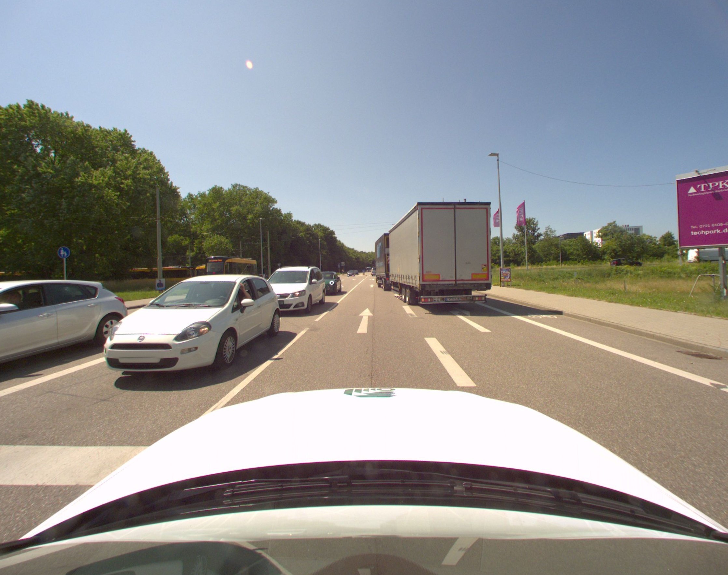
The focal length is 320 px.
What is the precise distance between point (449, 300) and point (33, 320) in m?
10.1

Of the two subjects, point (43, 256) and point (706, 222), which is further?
point (43, 256)

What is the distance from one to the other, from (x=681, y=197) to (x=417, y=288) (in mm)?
16911

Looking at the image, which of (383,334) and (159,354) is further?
(383,334)

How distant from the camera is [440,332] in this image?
759 centimetres

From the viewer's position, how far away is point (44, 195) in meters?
26.7

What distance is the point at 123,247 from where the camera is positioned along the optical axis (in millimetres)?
40180

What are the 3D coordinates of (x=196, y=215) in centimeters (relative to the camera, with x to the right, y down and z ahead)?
(-3990, -1694, 7448)

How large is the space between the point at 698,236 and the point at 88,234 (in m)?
50.9

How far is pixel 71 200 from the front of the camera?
2865 cm

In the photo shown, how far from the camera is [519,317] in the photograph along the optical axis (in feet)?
32.1

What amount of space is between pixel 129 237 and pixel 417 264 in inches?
1792

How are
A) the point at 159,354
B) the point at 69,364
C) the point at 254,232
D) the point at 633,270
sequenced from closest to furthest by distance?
the point at 159,354, the point at 69,364, the point at 633,270, the point at 254,232

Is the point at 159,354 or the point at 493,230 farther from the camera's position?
the point at 493,230

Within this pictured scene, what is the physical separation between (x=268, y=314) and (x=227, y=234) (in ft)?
229

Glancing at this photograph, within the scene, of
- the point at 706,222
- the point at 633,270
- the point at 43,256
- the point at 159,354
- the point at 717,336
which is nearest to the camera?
the point at 159,354

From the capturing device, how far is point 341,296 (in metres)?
18.0

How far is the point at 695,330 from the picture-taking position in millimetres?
6850

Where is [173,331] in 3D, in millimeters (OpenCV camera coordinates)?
(-2659, 594, 4481)

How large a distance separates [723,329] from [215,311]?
10.2 metres

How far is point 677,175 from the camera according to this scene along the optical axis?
666 inches

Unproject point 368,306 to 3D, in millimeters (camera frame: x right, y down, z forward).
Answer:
(194, 754, 13106)

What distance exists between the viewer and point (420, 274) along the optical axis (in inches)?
405
